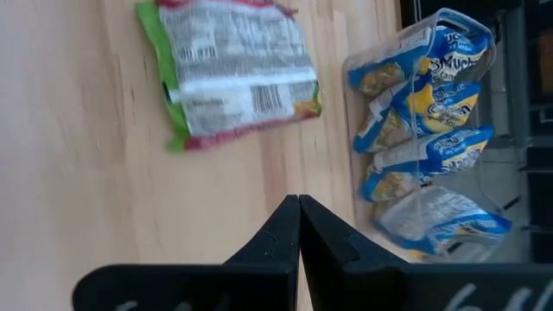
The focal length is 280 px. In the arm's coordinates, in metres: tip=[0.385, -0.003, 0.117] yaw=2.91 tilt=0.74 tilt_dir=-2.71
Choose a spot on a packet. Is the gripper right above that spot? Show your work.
Packet: pixel (433, 219)
Where the gripper would land: (189, 191)
Offset right in the image ≈ 0.249 m
Offset up in the image ≈ -0.034 m
Image right, in the arm's axes = (cos(yaw), sin(yaw)) = (cos(2.91), sin(2.91)) = (-0.973, 0.230)
Image up, in the arm's axes = (-sin(yaw), cos(yaw)) = (-0.230, -0.973)
Move = offset right × image right + offset up × image up = 0.249 × (-0.973, 0.230) + (-0.034) × (-0.230, -0.973) = (-0.234, 0.090) m
New position = tip + move = (0.385, -0.003) + (-0.234, 0.090) = (0.151, 0.087) m
Length of the move = √((-0.234)² + 0.090²) = 0.251 m
Lined up (within 0.02 m)? 0.251 ≥ 0.02, so no
